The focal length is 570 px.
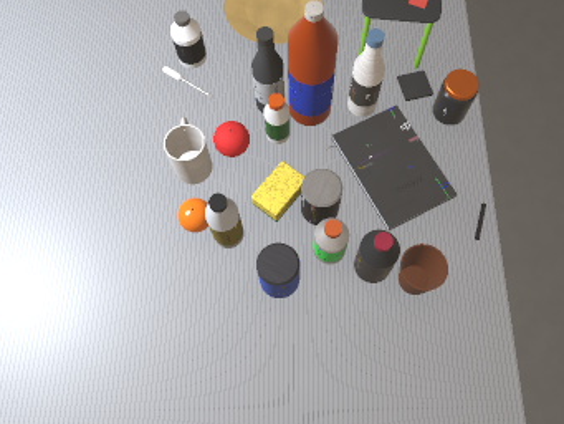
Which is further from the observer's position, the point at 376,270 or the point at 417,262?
the point at 417,262

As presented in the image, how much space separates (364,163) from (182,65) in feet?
1.479

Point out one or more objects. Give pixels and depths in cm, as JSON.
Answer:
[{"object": "cup", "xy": [422, 269], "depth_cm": 106.6}, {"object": "bottle", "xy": [224, 221], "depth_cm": 96.9}]

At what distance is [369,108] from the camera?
1154 mm

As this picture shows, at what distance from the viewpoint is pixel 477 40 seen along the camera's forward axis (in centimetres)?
231.1

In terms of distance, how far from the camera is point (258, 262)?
0.968m

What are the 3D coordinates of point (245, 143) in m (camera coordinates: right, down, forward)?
(-0.070, -0.134, 1.116)

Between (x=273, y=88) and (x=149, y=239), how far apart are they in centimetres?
37.3

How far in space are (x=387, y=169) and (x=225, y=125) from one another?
329mm

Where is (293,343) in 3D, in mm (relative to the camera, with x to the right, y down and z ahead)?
(22, 232, 1030)

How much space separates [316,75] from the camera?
1.004m

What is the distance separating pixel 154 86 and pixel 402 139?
0.533 metres

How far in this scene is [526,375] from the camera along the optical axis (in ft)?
6.120

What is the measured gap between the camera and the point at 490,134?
2.162 m

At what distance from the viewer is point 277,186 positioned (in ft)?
3.579

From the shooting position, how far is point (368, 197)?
112.0cm
